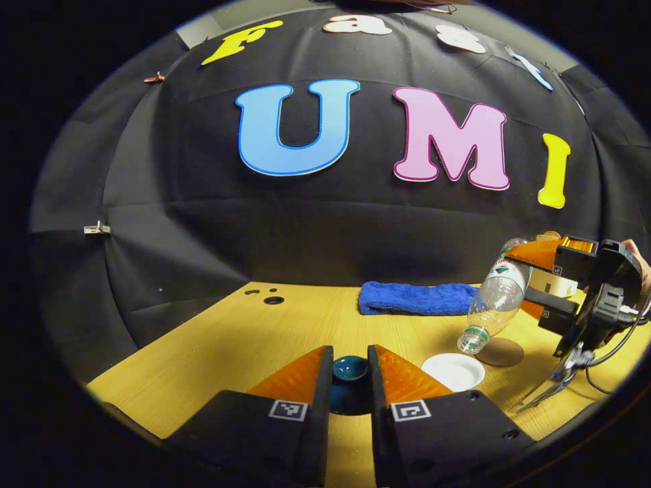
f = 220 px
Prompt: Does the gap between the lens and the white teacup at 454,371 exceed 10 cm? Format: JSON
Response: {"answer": true}

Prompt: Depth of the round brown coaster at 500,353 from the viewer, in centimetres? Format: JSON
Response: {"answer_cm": 22.0}

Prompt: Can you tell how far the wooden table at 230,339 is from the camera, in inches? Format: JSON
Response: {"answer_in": 13.8}

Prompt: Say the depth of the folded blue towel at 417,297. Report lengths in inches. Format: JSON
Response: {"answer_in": 20.3}

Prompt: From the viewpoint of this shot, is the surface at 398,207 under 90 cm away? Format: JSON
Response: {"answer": true}

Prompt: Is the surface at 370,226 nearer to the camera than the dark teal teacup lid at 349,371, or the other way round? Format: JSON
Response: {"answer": "dark teal teacup lid at 349,371"}

